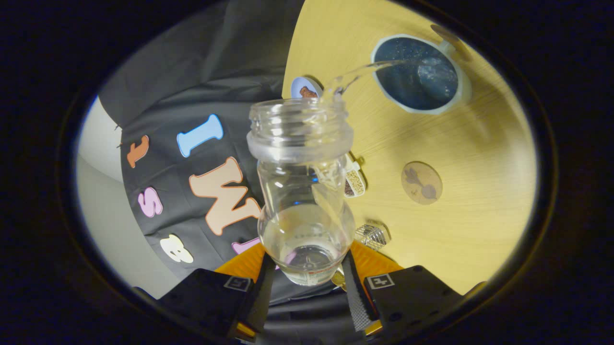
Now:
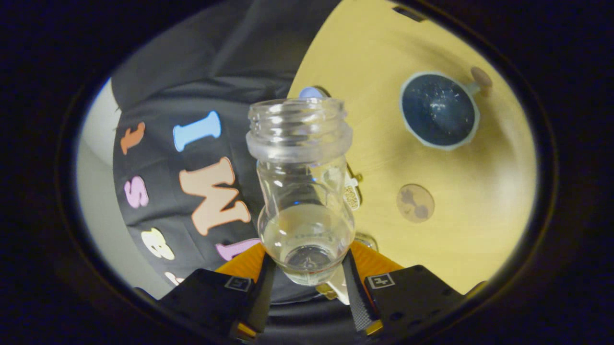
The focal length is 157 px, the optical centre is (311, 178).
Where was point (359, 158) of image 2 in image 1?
[358, 140]
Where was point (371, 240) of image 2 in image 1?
[382, 226]
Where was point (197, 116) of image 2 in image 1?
[198, 121]
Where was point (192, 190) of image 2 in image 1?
[202, 193]
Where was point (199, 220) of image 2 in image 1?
[213, 220]
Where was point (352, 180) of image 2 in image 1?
[354, 164]
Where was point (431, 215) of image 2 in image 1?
[439, 195]
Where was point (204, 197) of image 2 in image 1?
[215, 198]
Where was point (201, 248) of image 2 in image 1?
[218, 249]
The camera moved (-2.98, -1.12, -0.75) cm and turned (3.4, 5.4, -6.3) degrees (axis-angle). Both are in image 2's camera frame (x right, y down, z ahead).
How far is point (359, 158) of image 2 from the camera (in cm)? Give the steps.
Same point in image 1: (358, 140)
Lens distortion: too large to triangulate
Depth by eye ≈ 34.8 cm
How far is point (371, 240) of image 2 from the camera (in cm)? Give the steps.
Same point in image 1: (382, 226)
Lens distortion: too large to triangulate
Depth by eye ≈ 37.3 cm
